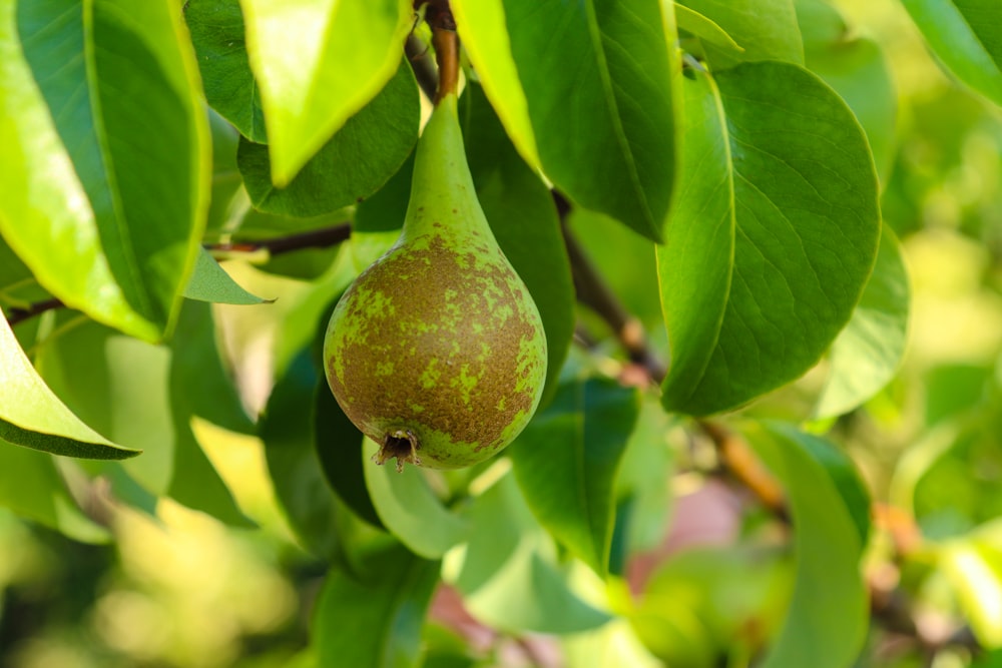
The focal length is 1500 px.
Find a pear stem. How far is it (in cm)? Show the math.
Pixel: (446, 57)
Edges: (446, 10), (447, 94)
Apparent span = √((447 - 446)² + (94 - 10)²) = 84 px
Real span ≈ 1.9 cm
Distance = focal length × real span / apparent span = 1500 × 1.9 / 84 = 33.9 cm
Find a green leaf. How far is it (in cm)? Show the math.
Pixel: (763, 233)
Edges: (729, 408), (793, 65)
Apparent span = √((793 - 729)² + (408 - 65)²) = 349 px
Real span ≈ 7.6 cm
Distance = focal length × real span / apparent span = 1500 × 7.6 / 349 = 32.7 cm
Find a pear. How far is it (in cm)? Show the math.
Pixel: (438, 323)
Edges: (432, 465), (450, 92)
Apparent span = √((450 - 432)² + (465 - 92)²) = 373 px
Real span ≈ 7.5 cm
Distance = focal length × real span / apparent span = 1500 × 7.5 / 373 = 30.2 cm
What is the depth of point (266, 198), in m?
0.321
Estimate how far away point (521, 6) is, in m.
0.286
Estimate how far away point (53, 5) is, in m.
0.268
